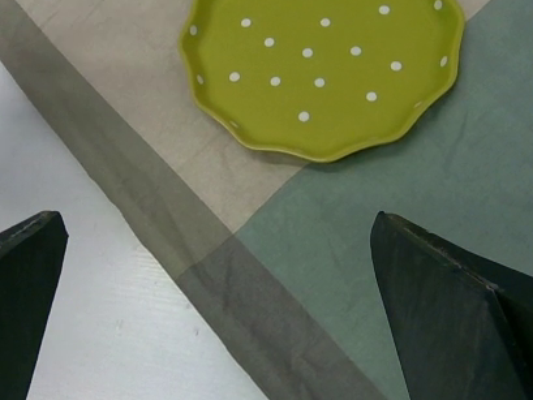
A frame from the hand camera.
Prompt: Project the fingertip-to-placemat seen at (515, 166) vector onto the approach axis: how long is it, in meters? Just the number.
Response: 0.118

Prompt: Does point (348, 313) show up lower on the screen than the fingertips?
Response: yes

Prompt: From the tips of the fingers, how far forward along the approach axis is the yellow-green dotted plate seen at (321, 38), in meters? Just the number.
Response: 0.224

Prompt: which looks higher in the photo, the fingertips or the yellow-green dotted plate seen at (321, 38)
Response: the yellow-green dotted plate seen at (321, 38)

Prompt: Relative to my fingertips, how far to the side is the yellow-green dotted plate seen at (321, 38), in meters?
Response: right 0.076

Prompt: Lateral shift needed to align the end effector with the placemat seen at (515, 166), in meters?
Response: right 0.185

